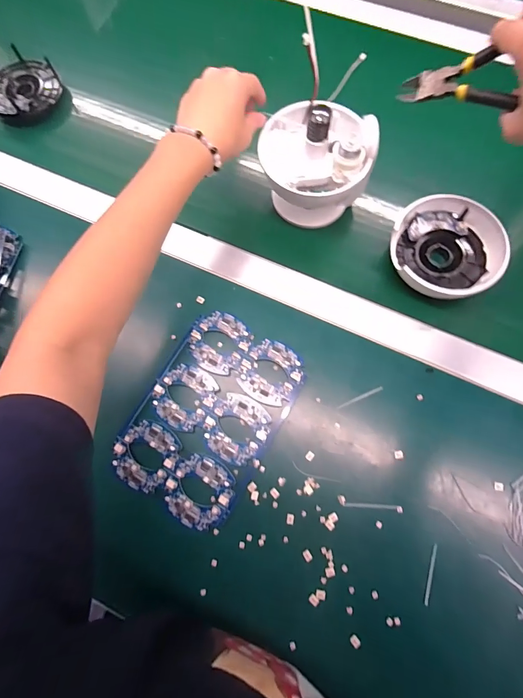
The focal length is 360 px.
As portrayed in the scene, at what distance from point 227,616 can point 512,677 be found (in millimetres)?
256

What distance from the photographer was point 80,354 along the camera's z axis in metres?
0.248

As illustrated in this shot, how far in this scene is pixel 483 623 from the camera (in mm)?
322

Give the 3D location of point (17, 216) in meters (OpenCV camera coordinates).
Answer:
(-0.370, -0.201, 0.540)

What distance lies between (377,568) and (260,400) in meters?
0.193

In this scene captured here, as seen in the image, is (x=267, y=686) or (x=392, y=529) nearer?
(x=267, y=686)

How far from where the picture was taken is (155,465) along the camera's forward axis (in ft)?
1.178

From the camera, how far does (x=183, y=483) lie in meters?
0.355

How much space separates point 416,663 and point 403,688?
2.3cm

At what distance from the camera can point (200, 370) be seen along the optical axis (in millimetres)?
382

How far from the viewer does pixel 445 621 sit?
32.4cm

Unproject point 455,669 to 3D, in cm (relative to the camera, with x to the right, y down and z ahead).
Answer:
(17.0, 28.1, 31.3)

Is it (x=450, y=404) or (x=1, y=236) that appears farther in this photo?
(x=1, y=236)

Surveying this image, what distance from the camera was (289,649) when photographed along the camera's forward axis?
32.2 centimetres

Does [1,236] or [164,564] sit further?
[1,236]

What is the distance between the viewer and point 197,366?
0.383 metres

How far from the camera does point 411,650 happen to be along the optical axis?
0.316 m

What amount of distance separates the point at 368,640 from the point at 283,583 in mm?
88

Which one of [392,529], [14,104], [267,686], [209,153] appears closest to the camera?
[267,686]

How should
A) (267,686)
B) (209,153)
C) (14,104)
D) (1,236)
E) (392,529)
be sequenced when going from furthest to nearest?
(14,104), (1,236), (392,529), (209,153), (267,686)

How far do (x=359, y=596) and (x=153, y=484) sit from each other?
222 mm

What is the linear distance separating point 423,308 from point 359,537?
0.922 feet

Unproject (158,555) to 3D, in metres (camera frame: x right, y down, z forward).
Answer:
(-0.101, 0.204, 0.352)
